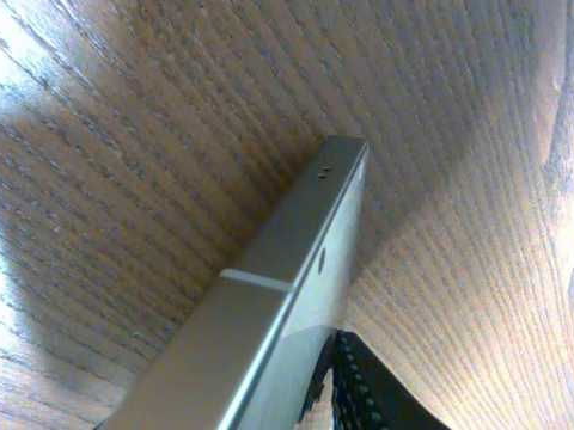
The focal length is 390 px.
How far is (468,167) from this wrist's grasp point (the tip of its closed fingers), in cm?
7.0

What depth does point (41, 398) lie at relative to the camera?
87mm

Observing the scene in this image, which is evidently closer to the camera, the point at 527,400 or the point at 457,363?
the point at 457,363

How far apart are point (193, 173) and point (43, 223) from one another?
0.03m

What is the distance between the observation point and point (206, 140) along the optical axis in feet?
0.24

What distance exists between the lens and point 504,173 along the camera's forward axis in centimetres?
11.4

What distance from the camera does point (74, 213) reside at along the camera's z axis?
7.1 cm

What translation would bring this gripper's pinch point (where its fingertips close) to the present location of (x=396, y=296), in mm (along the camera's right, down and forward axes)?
(36, -8, 26)

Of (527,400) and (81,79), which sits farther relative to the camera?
(527,400)

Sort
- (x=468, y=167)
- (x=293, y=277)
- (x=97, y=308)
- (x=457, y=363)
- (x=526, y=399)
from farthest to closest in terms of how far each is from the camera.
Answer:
1. (x=526, y=399)
2. (x=457, y=363)
3. (x=468, y=167)
4. (x=97, y=308)
5. (x=293, y=277)

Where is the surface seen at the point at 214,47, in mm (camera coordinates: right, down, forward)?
(-13, -29, 67)

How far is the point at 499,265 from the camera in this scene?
0.14 metres

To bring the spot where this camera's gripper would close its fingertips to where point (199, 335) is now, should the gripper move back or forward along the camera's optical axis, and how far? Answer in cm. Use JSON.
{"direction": "back", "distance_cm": 4.1}

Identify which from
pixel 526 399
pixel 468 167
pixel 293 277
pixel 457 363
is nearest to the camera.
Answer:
pixel 293 277

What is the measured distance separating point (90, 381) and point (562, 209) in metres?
0.15

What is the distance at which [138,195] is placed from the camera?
74 mm

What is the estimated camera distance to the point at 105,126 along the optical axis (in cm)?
6.6

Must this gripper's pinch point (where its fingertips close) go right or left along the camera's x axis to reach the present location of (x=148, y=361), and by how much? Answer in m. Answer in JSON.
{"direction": "left", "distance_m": 0.032}

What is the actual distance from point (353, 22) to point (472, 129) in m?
0.05

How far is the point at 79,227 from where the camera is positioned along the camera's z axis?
7.2 cm

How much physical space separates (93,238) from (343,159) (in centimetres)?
5.1

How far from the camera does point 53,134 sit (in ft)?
0.21

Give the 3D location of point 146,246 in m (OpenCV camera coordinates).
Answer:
(-0.029, 0.007, 0.080)

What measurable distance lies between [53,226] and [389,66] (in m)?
0.07

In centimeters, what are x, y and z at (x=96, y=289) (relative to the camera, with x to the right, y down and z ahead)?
(-4.0, 1.6, 8.0)

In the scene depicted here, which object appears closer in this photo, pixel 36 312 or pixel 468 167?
pixel 36 312

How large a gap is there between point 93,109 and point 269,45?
3.3 centimetres
